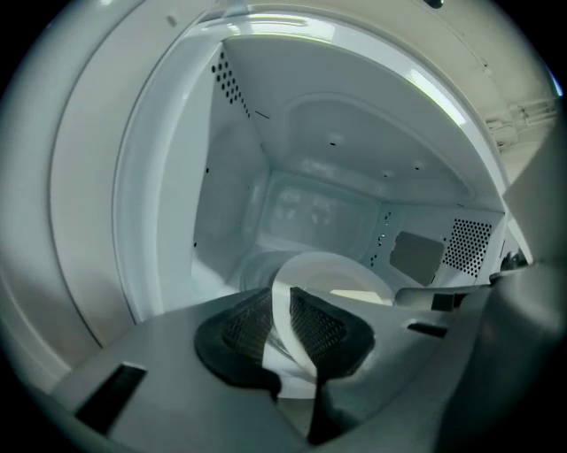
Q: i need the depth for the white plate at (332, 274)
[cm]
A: 15.2 centimeters.
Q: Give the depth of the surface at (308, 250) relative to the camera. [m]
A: The camera is 0.320 meters from the surface at (308, 250).
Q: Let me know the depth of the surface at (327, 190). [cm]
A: Depth: 29.3 centimeters.
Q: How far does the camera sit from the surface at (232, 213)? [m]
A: Estimated at 0.183 meters.
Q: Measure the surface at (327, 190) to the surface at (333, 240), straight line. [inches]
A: approx 4.8 inches
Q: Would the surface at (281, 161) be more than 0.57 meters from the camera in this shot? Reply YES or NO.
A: NO.
